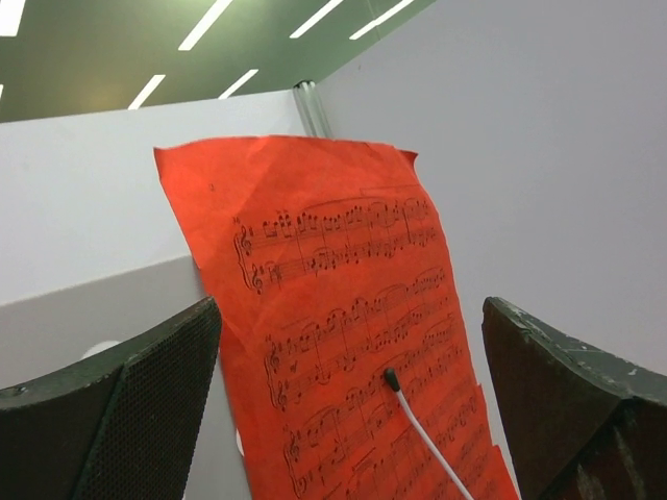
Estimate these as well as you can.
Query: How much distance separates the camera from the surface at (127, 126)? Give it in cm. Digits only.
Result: 65.1
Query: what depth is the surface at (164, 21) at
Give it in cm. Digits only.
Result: 276.5
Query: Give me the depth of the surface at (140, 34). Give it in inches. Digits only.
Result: 109.8
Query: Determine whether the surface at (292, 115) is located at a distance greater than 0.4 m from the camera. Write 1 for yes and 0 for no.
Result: 1
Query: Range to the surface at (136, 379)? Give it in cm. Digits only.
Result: 9.1
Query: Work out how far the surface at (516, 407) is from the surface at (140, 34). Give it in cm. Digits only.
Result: 324.4
